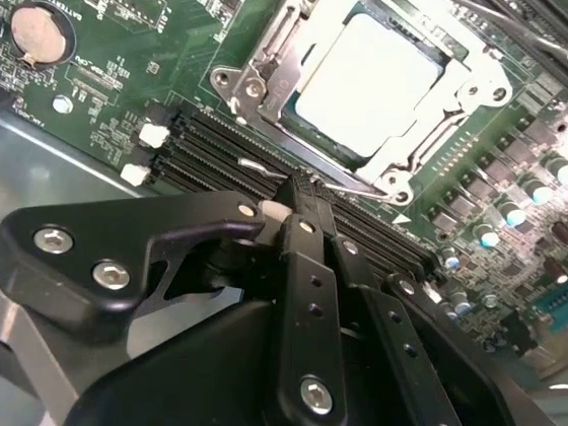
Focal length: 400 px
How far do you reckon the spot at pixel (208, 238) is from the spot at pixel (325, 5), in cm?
9 cm
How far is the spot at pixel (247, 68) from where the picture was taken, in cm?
The depth is 15 cm.
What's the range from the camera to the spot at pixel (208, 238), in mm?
Around 98 mm.
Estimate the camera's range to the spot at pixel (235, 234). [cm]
10 cm, roughly.
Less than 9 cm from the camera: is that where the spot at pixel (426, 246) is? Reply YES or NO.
NO
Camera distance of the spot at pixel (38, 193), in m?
Somewhere near 0.17 m.
